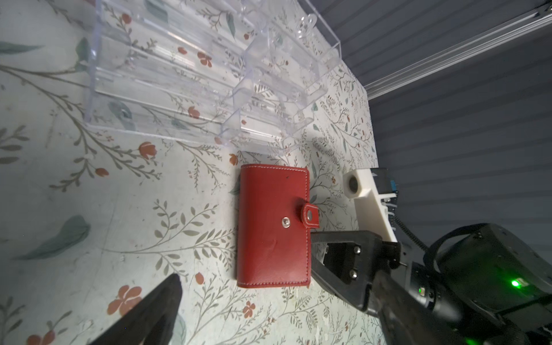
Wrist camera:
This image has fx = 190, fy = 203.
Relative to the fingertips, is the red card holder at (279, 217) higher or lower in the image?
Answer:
higher
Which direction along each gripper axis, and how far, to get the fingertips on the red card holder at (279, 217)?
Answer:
0.3 cm right; 2.9 cm down; 8.1 cm forward
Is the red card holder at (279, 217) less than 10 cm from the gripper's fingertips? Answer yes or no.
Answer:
yes
